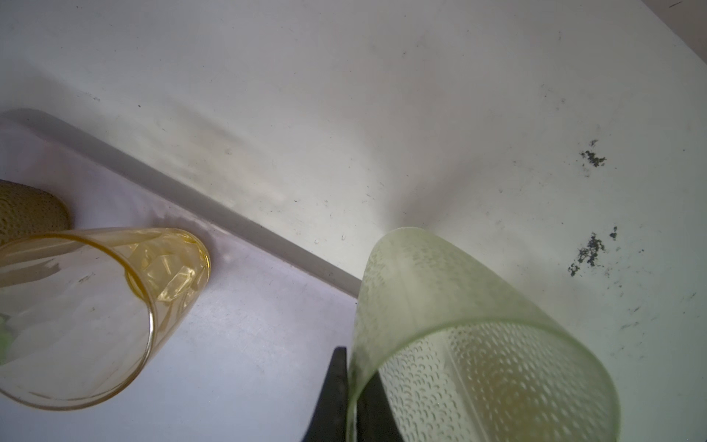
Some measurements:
How far is the surface at 253,104 to the surface at 313,139 (millimeters)?
54
Farther one, the surface at 628,218 or the surface at 288,122?
surface at 628,218
Quick one: how much further out is the surface at 530,262 than the surface at 400,36 (millimeters)?
38
